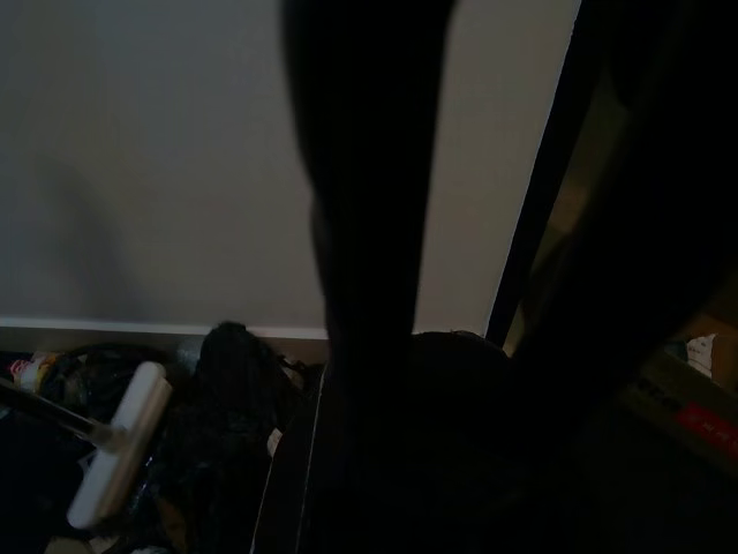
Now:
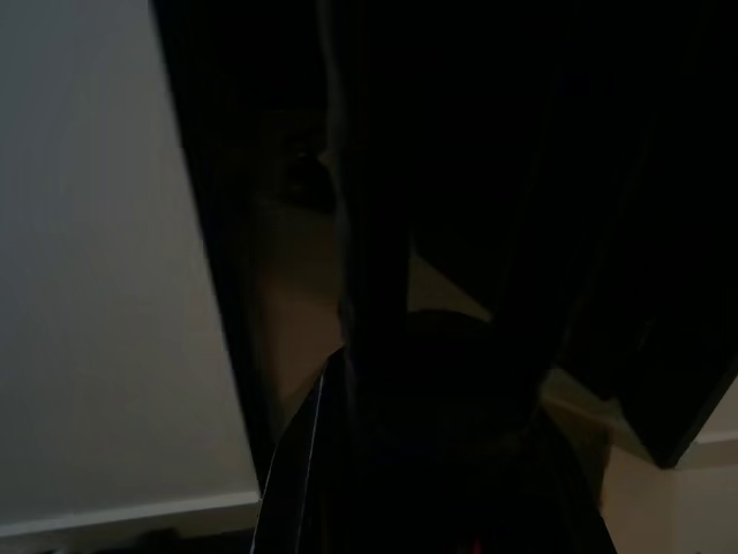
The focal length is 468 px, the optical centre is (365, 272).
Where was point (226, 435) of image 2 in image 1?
[477, 275]
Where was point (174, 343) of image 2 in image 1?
[471, 161]
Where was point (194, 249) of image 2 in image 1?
[553, 29]
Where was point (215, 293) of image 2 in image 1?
[550, 99]
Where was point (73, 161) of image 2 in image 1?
out of view
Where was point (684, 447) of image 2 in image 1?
out of view
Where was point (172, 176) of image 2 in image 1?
out of view
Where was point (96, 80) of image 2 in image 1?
out of view
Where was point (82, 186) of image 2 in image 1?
out of view
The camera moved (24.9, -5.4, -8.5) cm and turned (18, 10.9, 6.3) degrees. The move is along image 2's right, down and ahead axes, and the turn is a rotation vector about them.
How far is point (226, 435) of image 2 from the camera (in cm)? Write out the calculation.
Match in image 1: (477, 275)
Lens distortion: small
Without the rotation = (477, 275) rotated by (-18, -10.9, -6.3) degrees = (396, 417)
Shift in x = 396 - 226 = 170 px
Pixels from centre = 396 - 365 = 31 px
Depth = (focal length * move right - pixels from centre * move ahead) / shift = (468 * 24.9 - 31 * (-8.5)) / 170 = (11653.2 - (-263.5)) / 170 = 11916.7 / 170 = 70.1 cm
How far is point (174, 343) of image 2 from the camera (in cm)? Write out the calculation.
Match in image 1: (471, 161)
Lens distortion: small
Without the rotation = (471, 161) rotated by (-18, -10.9, -6.3) degrees = (374, 305)
Shift in x = 374 - 174 = 200 px
Pixels from centre = 374 - 365 = 9 px
Depth = (focal length * move right - pixels from centre * move ahead) / shift = (468 * 24.9 - 9 * (-8.5)) / 200 = (11653.2 - (-76.5)) / 200 = 11729.7 / 200 = 58.6 cm
